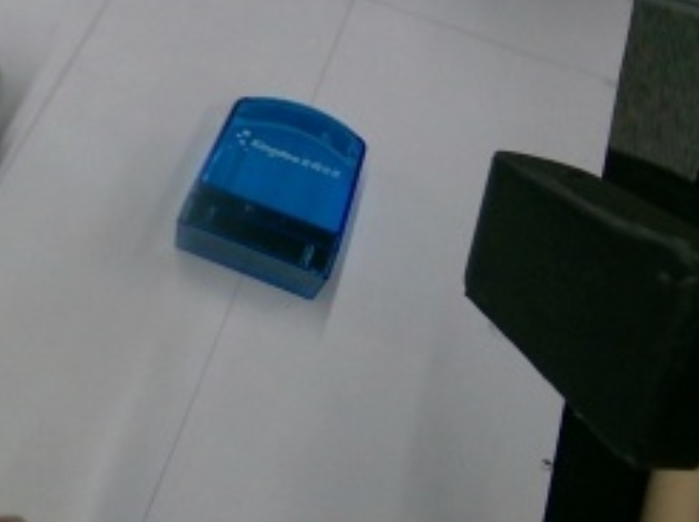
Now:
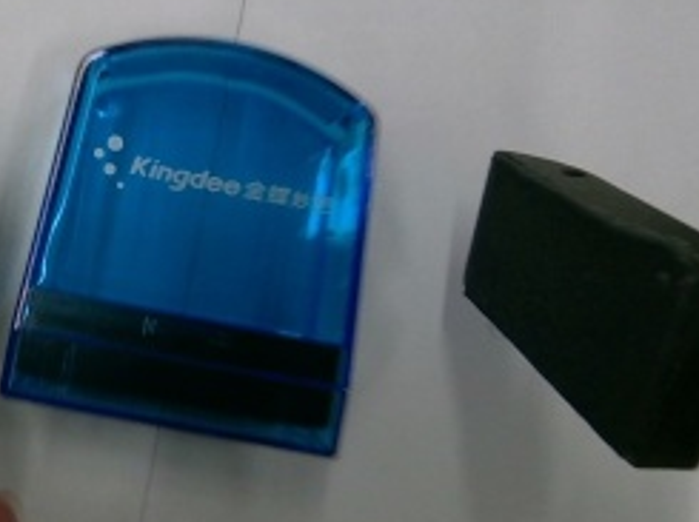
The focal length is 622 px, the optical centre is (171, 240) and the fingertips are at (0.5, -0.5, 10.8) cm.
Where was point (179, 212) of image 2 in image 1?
[272, 165]
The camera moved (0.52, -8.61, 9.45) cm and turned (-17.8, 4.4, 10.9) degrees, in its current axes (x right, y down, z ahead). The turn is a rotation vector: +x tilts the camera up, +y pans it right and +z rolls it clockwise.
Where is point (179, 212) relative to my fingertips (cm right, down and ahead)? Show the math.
Same point in image 1: (272, 165)
Lens distortion: small
Without the rotation = (272, 165) rotated by (17.8, -4.4, -10.9) degrees = (194, -58)
Parallax in y = -58 - 212 = -270 px
Pixels from centre = -58 - 240 = -298 px
Depth = (focal length * move down - pixels from centre * move ahead) / parallax = (622 * (-8.61) - (-298) * 9.45) / (-270) = (-5355.42 - (-2816.1)) / (-270) = -2539.32 / (-270) = 9.4 cm
Right of the camera = (x - centre x) * depth / focal length = (179 - 171) * 9.4 / 622 = 0.1 cm
Down from the camera = (y - centre y) * depth / focal length = (212 - 240) * 9.4 / 622 = -0.4 cm
Offset = (right, down, depth) - fingertips = (0.1, -0.4, 9.4) - (0.5, -0.5, 10.8) = (-0.4, 0.1, -1.4) cm
Is that point where the fingertips would close? yes
